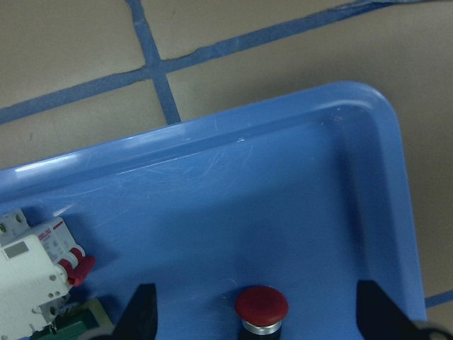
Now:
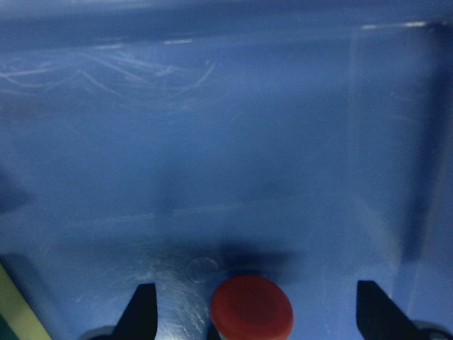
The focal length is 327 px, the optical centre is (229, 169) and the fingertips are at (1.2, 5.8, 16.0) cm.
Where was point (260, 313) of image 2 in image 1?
[263, 305]
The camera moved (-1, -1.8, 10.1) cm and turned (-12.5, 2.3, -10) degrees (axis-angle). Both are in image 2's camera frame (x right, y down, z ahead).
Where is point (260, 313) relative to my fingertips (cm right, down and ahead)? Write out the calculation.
In image 1: (263, 305)
Lens distortion: small
Without the rotation = (263, 305) rotated by (12.5, -2.3, 10) degrees = (232, 230)
Disparity in y = 230 − 313 = -83 px
Pixels from centre = 230 − 169 = 61 px
Depth = (focal length × move down − pixels from centre × move ahead) / disparity = (327 × (-1.8) − 61 × 10.1) / (-83) = (-588.6 − 616.1) / (-83) = -1204.7 / (-83) = 14.5 cm
Right of the camera = (x − centre x) × depth / focal length = (260 − 229) × 14.5 / 327 = 1.4 cm
Down from the camera = (y − centre y) × depth / focal length = (313 − 169) × 14.5 / 327 = 6.4 cm
From the fingertips = (right, down, depth) − fingertips = (1.4, 6.4, 14.5) − (1.2, 5.8, 16.0) = (0.2, 0.6, -1.5) cm
Between the fingers? yes
